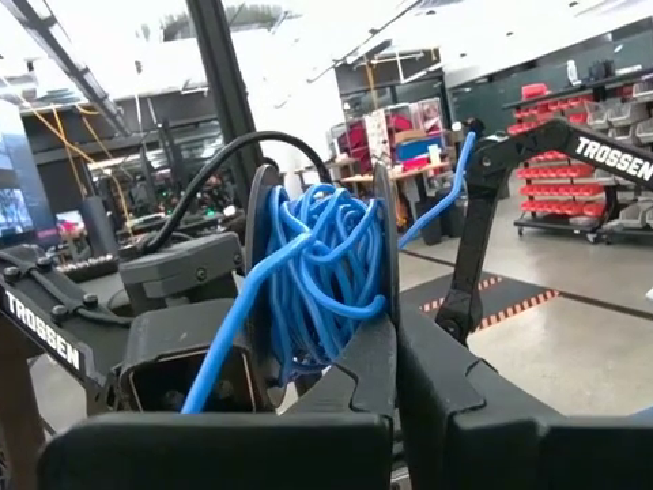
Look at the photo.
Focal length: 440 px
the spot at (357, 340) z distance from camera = 0.08 meters.
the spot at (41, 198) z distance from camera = 1.34 meters.
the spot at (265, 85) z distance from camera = 5.25 meters.
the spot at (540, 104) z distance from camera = 3.49 meters.
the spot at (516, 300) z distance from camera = 2.77 meters.
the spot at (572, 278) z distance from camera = 2.86 meters.
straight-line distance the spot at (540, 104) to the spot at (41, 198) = 3.51 meters.
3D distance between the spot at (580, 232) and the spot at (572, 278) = 0.73 meters.
